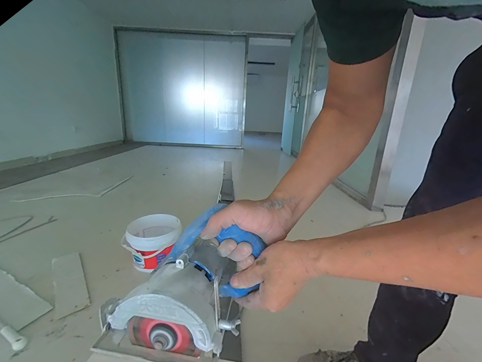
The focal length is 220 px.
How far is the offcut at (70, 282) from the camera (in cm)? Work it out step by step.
Opposite edges: (60, 256), (73, 313)
Physical size: about 23.1 cm
Size in the image = sqrt((73 - 60)^2 + (313 - 256)^2) = 58 px
Distance from the camera = focal length * physical size / size in the image = 220 * 23.1 / 58 = 87.6 cm
